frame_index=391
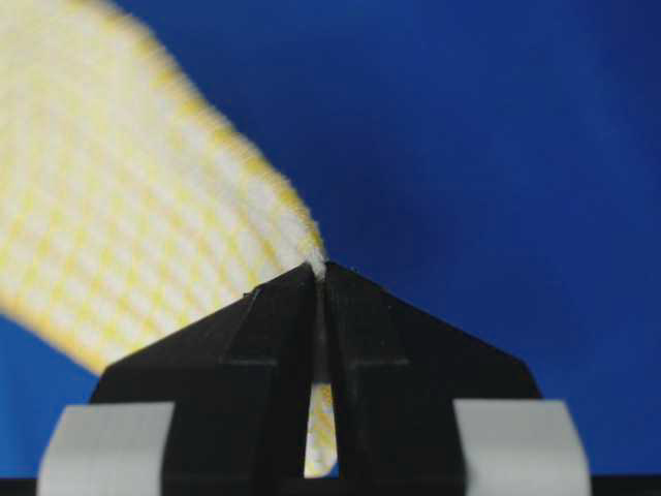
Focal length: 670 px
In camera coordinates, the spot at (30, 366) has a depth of 270 mm.
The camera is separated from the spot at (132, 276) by 261 mm.
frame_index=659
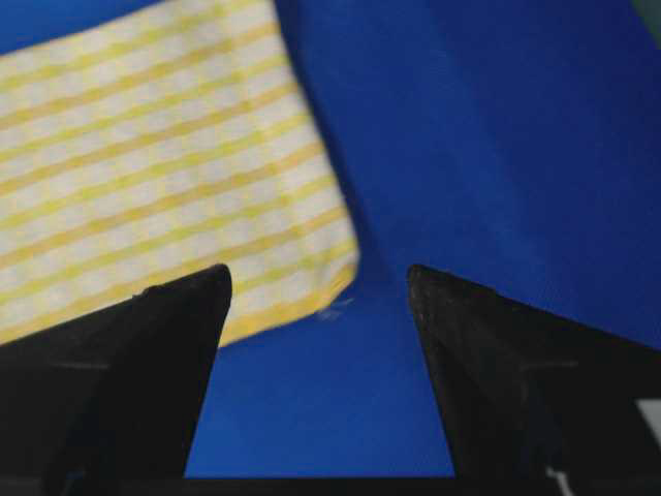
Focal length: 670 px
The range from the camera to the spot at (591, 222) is 254 mm.
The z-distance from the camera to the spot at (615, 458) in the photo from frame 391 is 258 mm.
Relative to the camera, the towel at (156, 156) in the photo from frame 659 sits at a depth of 261 mm.
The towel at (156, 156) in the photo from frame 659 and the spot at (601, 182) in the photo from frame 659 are 172 mm apart.
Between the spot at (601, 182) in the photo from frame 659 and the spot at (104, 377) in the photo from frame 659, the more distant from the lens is the spot at (601, 182) in the photo from frame 659.
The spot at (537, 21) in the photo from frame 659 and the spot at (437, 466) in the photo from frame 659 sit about 184 mm from each other.
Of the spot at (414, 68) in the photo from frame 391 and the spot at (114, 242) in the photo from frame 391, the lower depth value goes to the spot at (114, 242) in the photo from frame 391.
